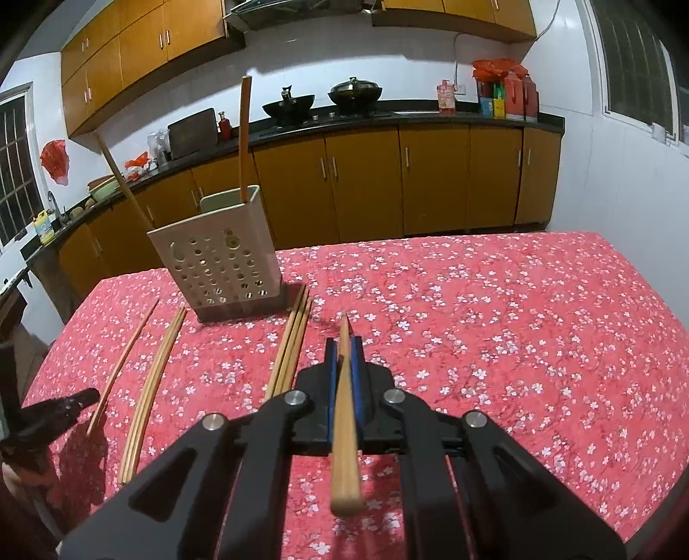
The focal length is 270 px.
Of pixel <221, 207> and pixel <425, 71>, the more distant from the viewpoint is pixel <425, 71>.
Taking depth into account, pixel <424, 127> and pixel <425, 71> are 73.6 cm apart.
The distance between the lens and pixel <318, 177> is 130.9 cm.
Along the camera's viewing axis, pixel <424, 127> is 115.8 cm out.
From where the picture was taken, pixel <546, 234> is about 39.6 cm away.
Pixel <524, 274> appears at a camera distance of 31.6 cm.
From the viewpoint of this photo, pixel <468, 480> is 5.1 cm away.
The segment joining pixel <524, 274> and pixel <546, 234> has a length of 17.5 cm.
